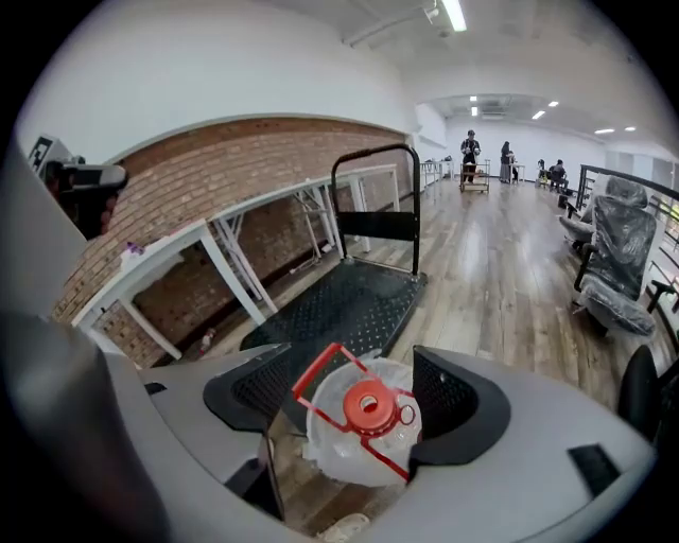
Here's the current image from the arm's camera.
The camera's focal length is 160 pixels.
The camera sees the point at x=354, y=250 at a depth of 5.4ft.
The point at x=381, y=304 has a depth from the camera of 2.4ft.
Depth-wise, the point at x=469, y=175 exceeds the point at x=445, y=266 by 6.0ft.
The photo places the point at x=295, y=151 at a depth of 4.2ft.
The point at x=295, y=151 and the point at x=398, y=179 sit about 7.6ft from each other.
